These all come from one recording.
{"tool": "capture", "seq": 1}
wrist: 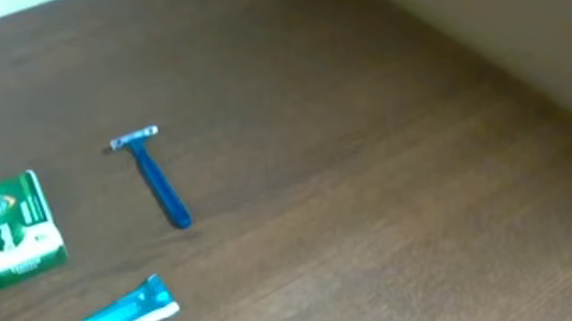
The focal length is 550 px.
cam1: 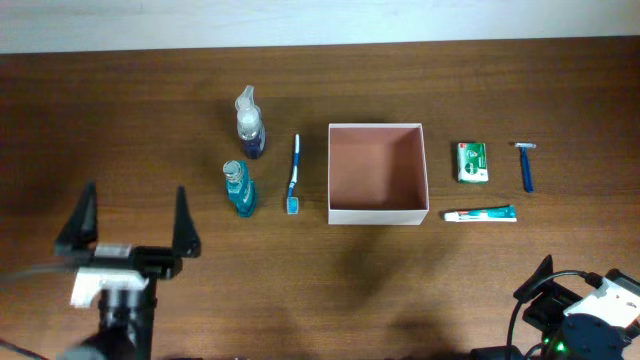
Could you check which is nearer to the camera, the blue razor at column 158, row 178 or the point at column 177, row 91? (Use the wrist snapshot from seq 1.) the blue razor at column 158, row 178
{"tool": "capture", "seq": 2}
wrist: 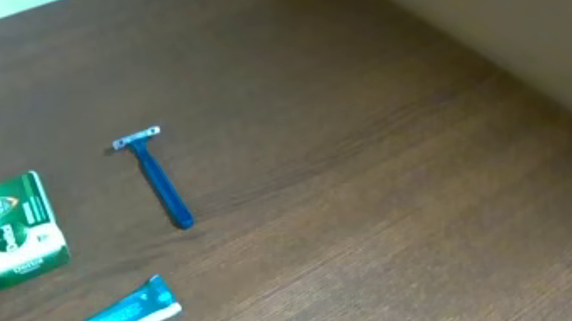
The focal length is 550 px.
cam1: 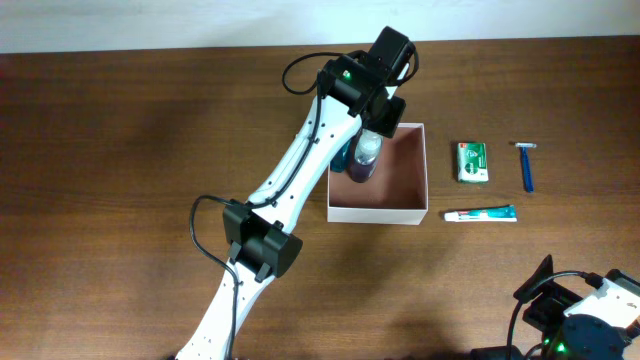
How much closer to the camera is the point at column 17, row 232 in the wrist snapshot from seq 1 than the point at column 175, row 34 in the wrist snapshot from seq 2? 23.9 centimeters
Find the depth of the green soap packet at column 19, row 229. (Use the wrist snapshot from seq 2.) about 39.4 centimeters
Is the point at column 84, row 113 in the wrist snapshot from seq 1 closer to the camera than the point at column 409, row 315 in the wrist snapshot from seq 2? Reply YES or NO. NO
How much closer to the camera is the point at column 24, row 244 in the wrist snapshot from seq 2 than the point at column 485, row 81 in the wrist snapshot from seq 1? 19.4 centimeters
